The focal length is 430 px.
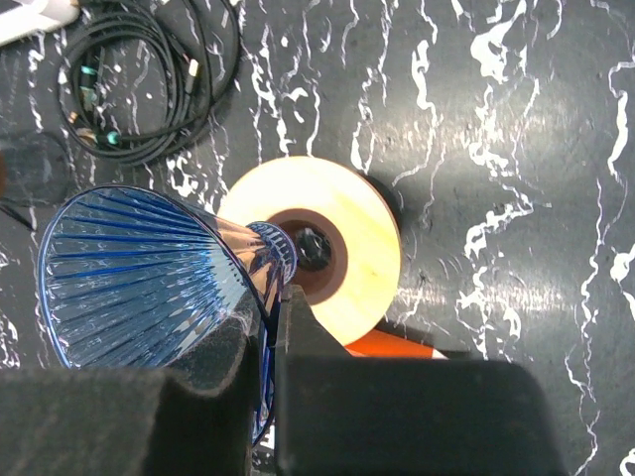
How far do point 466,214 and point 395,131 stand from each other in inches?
3.66

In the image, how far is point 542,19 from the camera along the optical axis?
1.084ft

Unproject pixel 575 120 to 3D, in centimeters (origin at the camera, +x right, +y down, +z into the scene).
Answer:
(19.6, -8.9, 33.4)

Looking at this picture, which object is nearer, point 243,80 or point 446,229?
point 446,229

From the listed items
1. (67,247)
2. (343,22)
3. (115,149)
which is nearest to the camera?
(67,247)

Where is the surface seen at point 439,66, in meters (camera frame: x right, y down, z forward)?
(0.099, -0.140, 0.356)

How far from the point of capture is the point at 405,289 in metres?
0.39

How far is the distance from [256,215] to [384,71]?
0.19 meters

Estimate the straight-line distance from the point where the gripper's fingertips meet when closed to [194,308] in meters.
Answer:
0.05

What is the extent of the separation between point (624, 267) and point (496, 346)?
0.12m

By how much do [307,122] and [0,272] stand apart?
46.3 cm

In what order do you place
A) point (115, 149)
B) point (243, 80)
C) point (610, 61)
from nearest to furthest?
point (610, 61) < point (243, 80) < point (115, 149)

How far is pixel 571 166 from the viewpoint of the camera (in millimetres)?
340

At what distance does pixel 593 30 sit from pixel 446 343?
27.0 centimetres

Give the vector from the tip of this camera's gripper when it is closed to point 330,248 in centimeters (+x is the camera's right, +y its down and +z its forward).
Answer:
(2.3, -1.3, 11.8)

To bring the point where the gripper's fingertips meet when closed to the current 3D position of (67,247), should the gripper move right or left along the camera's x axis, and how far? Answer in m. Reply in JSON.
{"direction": "left", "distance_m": 0.070}

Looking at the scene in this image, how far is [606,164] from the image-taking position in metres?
0.33

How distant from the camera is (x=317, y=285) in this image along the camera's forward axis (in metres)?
0.27

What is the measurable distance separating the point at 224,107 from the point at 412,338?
283mm

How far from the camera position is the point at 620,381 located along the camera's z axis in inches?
13.92

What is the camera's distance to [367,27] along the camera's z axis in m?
0.37

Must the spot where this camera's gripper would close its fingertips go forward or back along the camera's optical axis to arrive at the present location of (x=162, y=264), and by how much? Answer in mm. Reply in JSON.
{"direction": "forward", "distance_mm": 18}

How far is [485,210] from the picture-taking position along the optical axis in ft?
1.19

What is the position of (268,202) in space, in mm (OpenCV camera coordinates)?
(-30, -21, 262)

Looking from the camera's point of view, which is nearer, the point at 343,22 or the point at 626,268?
the point at 626,268

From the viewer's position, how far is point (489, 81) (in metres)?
0.35

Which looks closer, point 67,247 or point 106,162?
point 67,247
